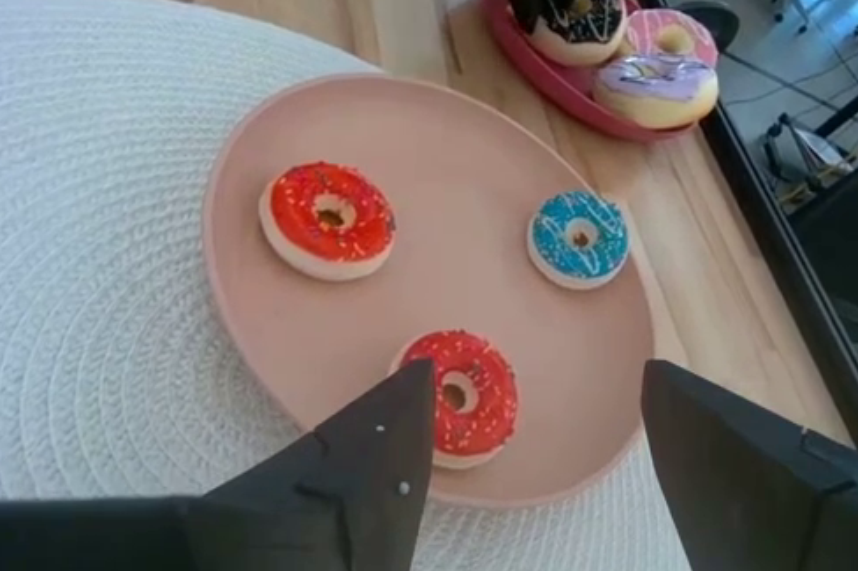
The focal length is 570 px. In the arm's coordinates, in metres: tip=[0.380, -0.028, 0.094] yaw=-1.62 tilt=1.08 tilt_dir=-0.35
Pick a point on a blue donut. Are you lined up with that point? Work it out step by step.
Blue donut: at (577, 229)
Going straight down, the gripper lands at: (369, 518)
Offset right in the picture: about 0.073 m
Offset up in the picture: about 0.136 m
Picture right, in the arm's axes = (cos(yaw), sin(yaw)) = (cos(-1.62), sin(-1.62)) = (-0.049, -0.999)
Picture up, in the arm's axes = (-sin(yaw), cos(yaw)) = (0.999, -0.049)
Move = offset right * picture right + offset up * picture up = 0.073 * (-0.049, -0.999) + 0.136 * (0.999, -0.049) = (0.132, -0.080) m
Target = tip + move = (0.380, -0.028) + (0.132, -0.080) = (0.512, -0.108) m
Distance to move = sqrt(0.132^2 + (-0.080)^2) = 0.154 m
Lined up (within 0.02 m)? 0.154 >= 0.02, so no
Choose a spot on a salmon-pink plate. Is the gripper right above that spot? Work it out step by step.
Salmon-pink plate: at (465, 171)
Going straight down, the gripper lands at: (369, 518)
Offset right in the picture: about 0.021 m
Offset up in the picture: about 0.163 m
Picture right, in the arm's axes = (cos(yaw), sin(yaw)) = (cos(-1.62), sin(-1.62)) = (-0.049, -0.999)
Picture up, in the arm's axes = (-sin(yaw), cos(yaw)) = (0.999, -0.049)
Move = offset right * picture right + offset up * picture up = 0.021 * (-0.049, -0.999) + 0.163 * (0.999, -0.049) = (0.162, -0.029) m
Target = tip + move = (0.380, -0.028) + (0.162, -0.029) = (0.542, -0.057) m
Distance to move = sqrt(0.162^2 + (-0.029)^2) = 0.165 m
Lined up (within 0.02 m)? 0.165 >= 0.02, so no
